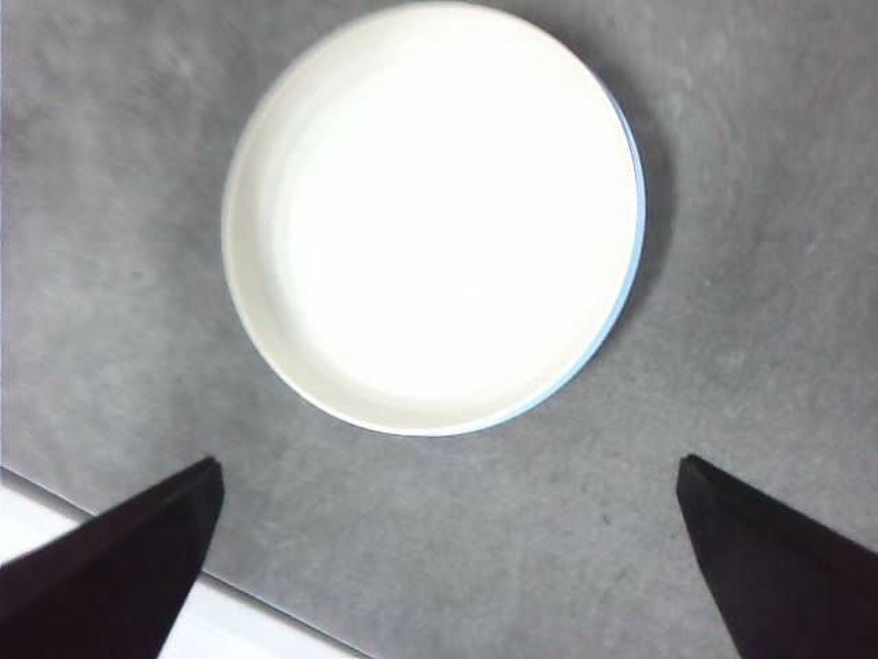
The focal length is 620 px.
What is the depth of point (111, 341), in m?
0.40
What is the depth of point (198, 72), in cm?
38.2
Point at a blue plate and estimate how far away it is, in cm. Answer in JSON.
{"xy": [624, 282], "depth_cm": 26.2}
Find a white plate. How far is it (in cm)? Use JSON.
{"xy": [432, 212], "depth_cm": 31.8}
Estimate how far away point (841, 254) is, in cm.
25.5
